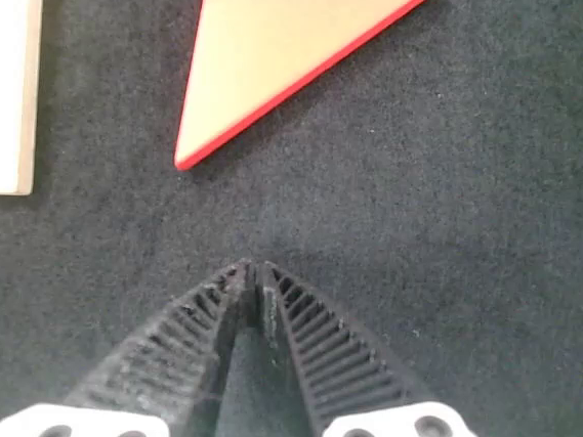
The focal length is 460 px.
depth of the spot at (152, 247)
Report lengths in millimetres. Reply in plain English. Measured from the camera, the spot at (152, 247) is 139 mm away.
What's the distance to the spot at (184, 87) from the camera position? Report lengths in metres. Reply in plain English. The distance from the camera to the spot at (184, 87) is 0.142 m.
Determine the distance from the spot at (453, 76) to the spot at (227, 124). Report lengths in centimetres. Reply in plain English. A straight line from the spot at (453, 76) to the spot at (227, 124) would be 6.9 cm long.
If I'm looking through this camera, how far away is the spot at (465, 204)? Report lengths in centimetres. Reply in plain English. Measured from the camera, the spot at (465, 204) is 13.9 cm away.
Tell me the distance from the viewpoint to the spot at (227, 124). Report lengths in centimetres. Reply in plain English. In this image, the depth of the spot at (227, 124) is roughly 13.5 cm.
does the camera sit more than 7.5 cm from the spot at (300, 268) yep
